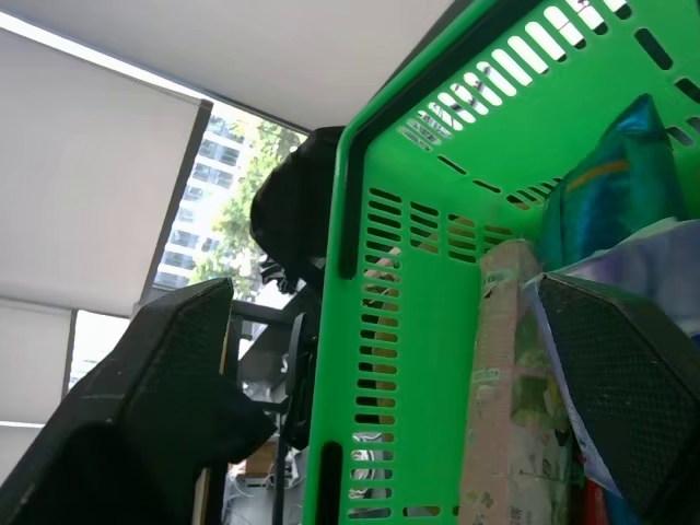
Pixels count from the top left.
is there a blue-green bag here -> yes
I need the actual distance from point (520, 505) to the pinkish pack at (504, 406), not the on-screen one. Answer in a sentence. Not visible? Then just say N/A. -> It comes to 5.3 cm.
